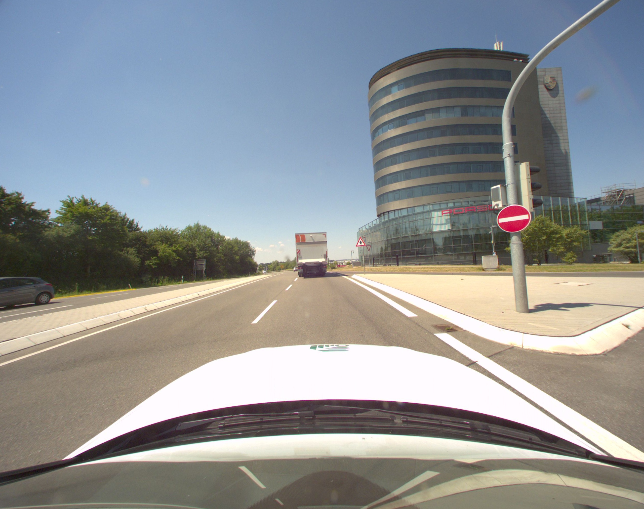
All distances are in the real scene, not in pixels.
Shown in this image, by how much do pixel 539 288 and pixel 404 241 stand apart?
31.5 m

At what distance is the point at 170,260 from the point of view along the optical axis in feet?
127

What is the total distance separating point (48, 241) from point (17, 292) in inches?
724

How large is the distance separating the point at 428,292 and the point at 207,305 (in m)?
7.90

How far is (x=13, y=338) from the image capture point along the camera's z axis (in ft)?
15.6

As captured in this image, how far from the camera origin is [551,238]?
27777mm

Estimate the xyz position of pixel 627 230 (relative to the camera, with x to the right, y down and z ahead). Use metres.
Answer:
(44.46, -3.24, 35.59)

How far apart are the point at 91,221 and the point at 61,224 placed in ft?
11.3

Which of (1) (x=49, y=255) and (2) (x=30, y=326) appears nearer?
(2) (x=30, y=326)

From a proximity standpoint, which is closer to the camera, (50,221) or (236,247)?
(50,221)

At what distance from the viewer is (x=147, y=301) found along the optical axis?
9.39 meters

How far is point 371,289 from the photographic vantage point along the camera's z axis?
10.6 m

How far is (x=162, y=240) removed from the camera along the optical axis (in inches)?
1600

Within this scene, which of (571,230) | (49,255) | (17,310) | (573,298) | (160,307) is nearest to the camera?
(573,298)

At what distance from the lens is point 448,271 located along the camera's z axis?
849 inches

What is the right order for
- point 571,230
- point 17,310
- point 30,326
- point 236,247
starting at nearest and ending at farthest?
point 30,326 → point 17,310 → point 571,230 → point 236,247

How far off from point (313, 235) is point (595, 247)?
52.0 meters

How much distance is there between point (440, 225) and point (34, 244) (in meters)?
47.4

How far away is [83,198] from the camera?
28792 millimetres

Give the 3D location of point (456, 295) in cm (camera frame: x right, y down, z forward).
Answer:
(413, 133, 764)

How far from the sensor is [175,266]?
39.7m

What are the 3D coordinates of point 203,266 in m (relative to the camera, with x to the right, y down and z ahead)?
(-22.71, 2.51, 44.53)

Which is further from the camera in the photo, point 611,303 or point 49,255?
point 49,255
